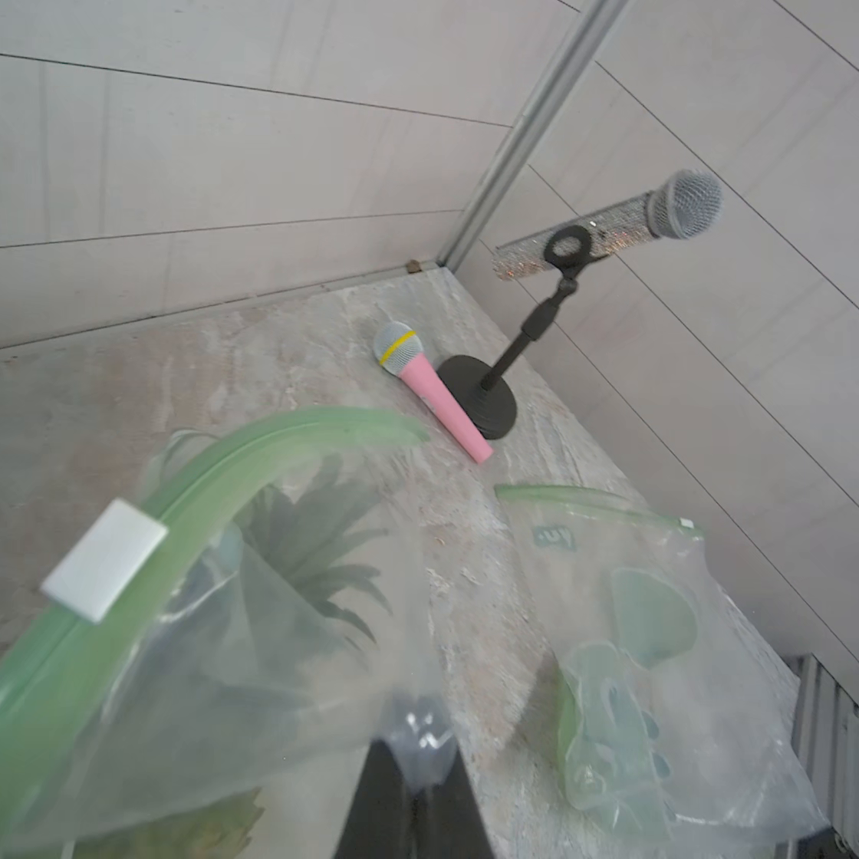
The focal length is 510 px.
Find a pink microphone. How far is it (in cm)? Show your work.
Location: (398, 346)
Edges: (383, 327), (465, 450)
Size in the image = √((465 - 383)² + (450 - 327)²) = 148 px
Real size ≈ 15.7 cm
Depth = focal length × real size / size in the image = 510 × 15.7 / 148 = 54.1 cm
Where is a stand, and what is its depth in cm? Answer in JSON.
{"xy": [475, 384], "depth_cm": 62.2}
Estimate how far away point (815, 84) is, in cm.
52.0
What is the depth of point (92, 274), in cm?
41.6
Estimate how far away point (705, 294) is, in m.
0.634
